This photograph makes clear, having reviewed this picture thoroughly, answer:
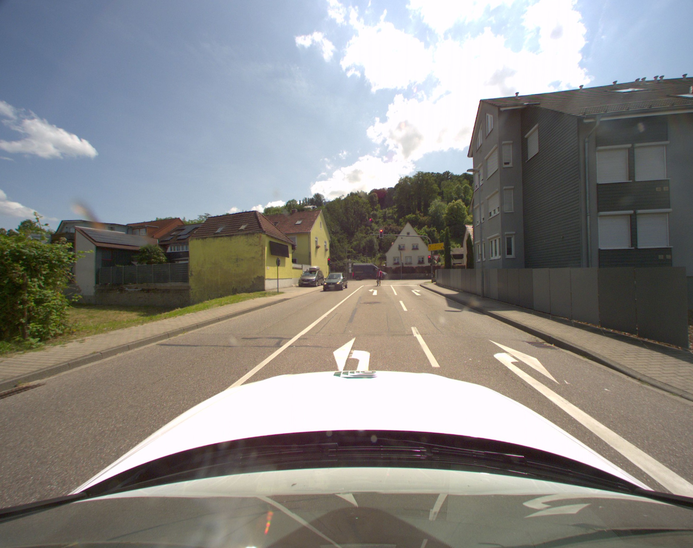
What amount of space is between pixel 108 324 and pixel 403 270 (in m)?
45.4

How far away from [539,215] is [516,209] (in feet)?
5.86

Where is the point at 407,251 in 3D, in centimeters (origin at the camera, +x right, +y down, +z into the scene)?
(1200, -444, 5497)

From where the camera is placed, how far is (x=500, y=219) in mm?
15272

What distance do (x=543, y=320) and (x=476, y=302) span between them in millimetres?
4149

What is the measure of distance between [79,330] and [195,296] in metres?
18.3

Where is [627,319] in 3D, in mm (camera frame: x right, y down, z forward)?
(5915, 989, 5563)

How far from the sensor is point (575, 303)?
7.04 m

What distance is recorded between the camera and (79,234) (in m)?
30.9

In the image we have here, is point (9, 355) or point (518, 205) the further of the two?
point (518, 205)

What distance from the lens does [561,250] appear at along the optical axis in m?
11.8

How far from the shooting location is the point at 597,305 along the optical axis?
20.7 feet

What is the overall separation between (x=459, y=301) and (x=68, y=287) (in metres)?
13.5

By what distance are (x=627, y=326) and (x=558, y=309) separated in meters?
2.22

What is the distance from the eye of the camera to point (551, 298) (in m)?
8.02

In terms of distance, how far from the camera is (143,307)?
2506cm

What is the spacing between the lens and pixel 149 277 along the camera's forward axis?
26.1 metres

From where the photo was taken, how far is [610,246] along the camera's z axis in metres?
10.5

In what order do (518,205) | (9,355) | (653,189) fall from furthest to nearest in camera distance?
(518,205)
(653,189)
(9,355)

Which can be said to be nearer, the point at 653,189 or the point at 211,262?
the point at 653,189

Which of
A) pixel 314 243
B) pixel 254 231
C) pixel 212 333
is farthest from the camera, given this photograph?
pixel 314 243

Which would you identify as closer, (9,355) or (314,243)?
(9,355)

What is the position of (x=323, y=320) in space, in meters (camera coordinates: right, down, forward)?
(-0.88, 1.49, 8.17)
